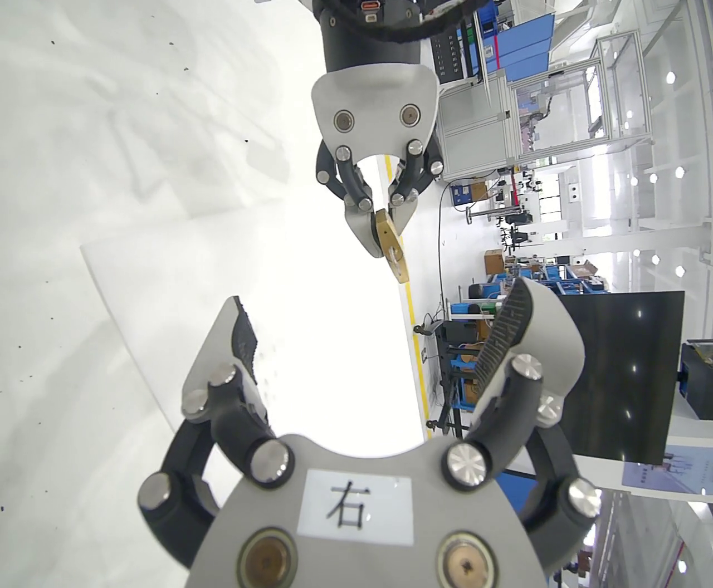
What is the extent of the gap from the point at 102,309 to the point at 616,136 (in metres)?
3.574

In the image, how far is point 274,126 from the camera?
32.1 centimetres

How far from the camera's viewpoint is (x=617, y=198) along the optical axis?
4.778 m

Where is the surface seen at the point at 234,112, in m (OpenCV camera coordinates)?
(-0.133, -0.181, 0.279)

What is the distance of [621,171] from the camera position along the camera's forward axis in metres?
4.638

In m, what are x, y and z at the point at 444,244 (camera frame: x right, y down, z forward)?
(1.065, -0.433, 3.262)

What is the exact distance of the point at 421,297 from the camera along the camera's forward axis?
258.8cm

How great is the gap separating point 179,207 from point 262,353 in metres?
0.166

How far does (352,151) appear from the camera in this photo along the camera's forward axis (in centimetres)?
16.1

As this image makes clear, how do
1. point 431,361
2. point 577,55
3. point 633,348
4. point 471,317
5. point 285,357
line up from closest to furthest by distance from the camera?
point 285,357, point 633,348, point 431,361, point 471,317, point 577,55

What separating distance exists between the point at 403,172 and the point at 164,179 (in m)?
0.206

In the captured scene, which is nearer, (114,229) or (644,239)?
(114,229)

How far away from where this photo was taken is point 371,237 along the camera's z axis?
179 mm

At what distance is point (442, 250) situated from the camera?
3182 mm

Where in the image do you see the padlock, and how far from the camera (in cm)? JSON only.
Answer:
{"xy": [393, 251], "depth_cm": 18.0}

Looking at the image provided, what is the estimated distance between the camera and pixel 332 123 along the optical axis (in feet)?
0.508

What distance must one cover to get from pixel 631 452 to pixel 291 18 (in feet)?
9.915

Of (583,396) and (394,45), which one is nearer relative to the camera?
(394,45)
